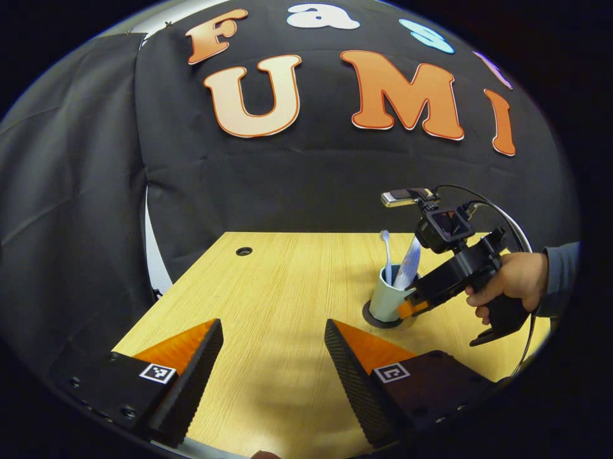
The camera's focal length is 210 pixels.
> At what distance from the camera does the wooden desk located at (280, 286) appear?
That's 453 millimetres.
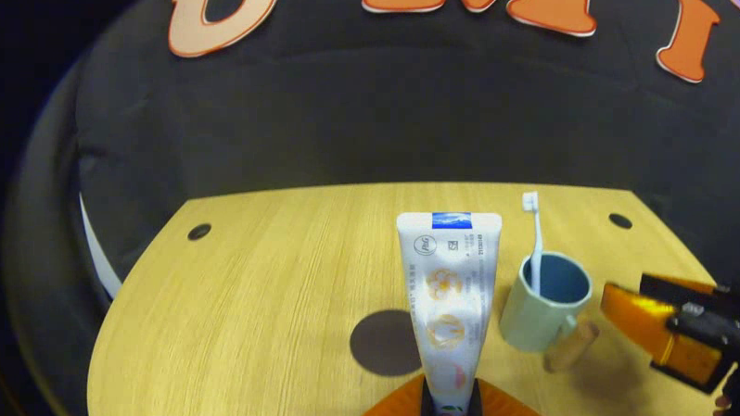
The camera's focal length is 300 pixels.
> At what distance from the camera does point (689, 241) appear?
That's 522 millimetres.
